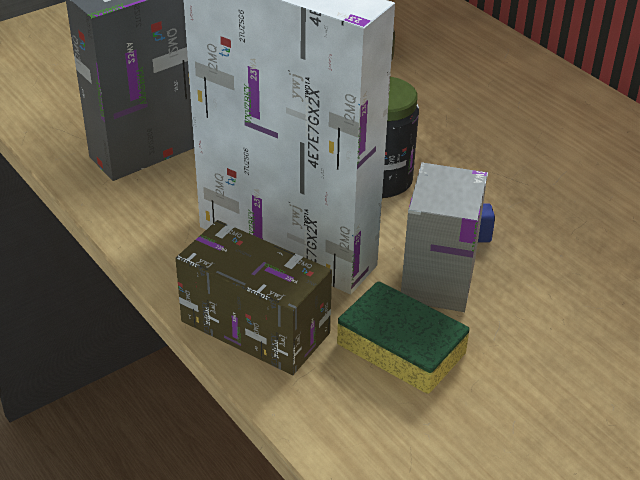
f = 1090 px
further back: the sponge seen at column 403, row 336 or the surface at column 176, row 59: the surface at column 176, row 59
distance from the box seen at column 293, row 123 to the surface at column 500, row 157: 0.4 m
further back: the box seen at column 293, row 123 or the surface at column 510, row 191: the surface at column 510, row 191
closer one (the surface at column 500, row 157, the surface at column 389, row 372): the surface at column 389, row 372
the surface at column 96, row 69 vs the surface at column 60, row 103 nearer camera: the surface at column 96, row 69
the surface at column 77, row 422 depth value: 2.0 m
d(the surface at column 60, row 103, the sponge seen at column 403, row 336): 0.6 m
